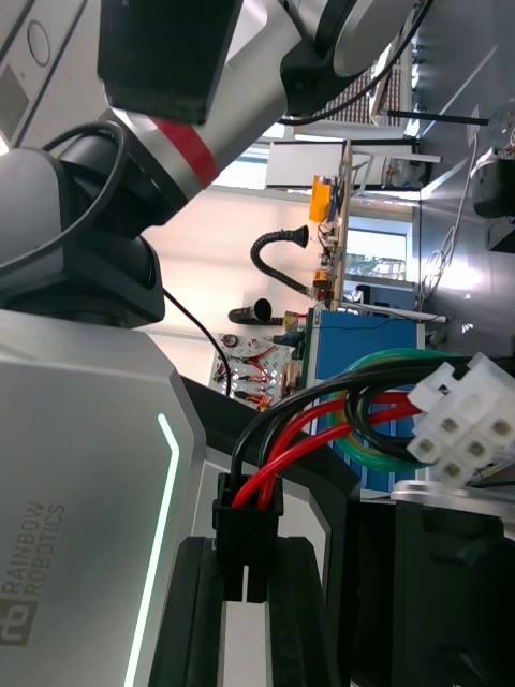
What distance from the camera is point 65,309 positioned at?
0.29m

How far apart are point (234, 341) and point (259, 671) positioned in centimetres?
267.2

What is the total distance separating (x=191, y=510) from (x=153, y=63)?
0.20 metres

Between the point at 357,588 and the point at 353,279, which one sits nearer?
the point at 357,588

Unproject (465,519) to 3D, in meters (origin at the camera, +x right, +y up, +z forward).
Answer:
(0.179, -0.146, 0.350)

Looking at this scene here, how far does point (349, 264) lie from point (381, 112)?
1495mm

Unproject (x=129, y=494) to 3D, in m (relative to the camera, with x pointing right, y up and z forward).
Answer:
(-0.061, -0.074, 0.209)

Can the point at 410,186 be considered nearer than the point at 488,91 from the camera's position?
No

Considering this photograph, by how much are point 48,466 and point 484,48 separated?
305.2 cm

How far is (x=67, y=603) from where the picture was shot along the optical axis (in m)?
0.19

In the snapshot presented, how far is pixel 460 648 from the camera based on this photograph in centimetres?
29.5

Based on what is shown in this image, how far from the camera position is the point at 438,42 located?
3149mm

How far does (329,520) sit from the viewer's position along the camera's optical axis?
10.42 inches

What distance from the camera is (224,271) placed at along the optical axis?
3.55 metres

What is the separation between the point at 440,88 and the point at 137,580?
144.29 inches

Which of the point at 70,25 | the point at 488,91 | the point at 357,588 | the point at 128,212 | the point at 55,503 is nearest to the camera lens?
the point at 55,503

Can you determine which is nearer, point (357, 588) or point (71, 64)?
point (357, 588)

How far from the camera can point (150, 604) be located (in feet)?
0.65

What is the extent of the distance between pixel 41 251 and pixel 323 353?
7.737ft

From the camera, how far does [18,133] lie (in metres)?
2.56

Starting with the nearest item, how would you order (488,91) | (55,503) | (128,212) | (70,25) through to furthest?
(55,503), (128,212), (488,91), (70,25)

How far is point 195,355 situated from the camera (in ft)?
10.68

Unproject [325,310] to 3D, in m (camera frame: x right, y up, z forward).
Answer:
(0.456, 0.209, 2.602)
